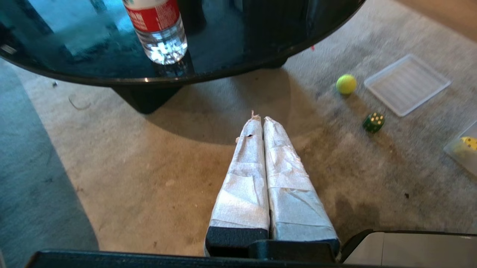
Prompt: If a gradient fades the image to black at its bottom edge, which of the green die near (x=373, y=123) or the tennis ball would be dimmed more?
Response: the green die

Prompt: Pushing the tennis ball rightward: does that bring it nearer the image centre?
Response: no

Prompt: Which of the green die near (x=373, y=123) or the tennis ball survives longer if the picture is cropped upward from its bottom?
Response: the tennis ball

